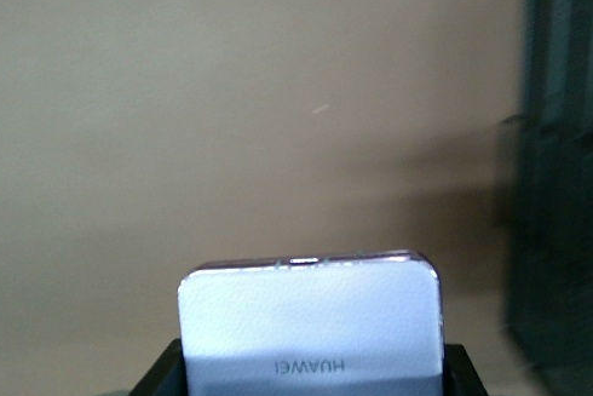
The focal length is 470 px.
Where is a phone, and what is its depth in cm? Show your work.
Position in the image: (315, 353)
Opposite edges: (188, 377), (441, 361)
Size in pixels = √((441 - 188)² + (377 - 361)²) = 254 px
Actual size ≈ 7.1 cm
Depth = focal length · actual size / size in pixels = 470 · 7.1 / 254 = 13.1 cm
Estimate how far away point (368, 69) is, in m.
0.38
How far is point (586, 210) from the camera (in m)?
0.29
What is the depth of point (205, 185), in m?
0.39
